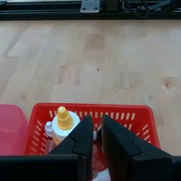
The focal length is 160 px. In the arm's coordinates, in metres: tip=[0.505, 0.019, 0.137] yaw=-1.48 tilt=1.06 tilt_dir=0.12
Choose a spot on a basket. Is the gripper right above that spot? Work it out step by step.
Basket: pixel (140, 118)
Spot straight below the gripper: (94, 171)
Offset right in the picture: about 0.063 m
Offset up in the picture: about 0.056 m
Picture right, in the arm's axes = (cos(yaw), sin(yaw)) = (cos(-1.48), sin(-1.48)) = (0.091, -0.996)
Picture up, in the arm's axes = (-sin(yaw), cos(yaw)) = (0.996, 0.091)
Move = offset right * picture right + offset up * picture up = 0.063 * (0.091, -0.996) + 0.056 * (0.996, 0.091) = (0.062, -0.058) m
Goal = tip + move = (0.505, 0.019) + (0.062, -0.058) = (0.567, -0.039) m
Distance to move = sqrt(0.062^2 + (-0.058)^2) = 0.085 m
Lined up (within 0.02 m)? 0.085 >= 0.02, so no
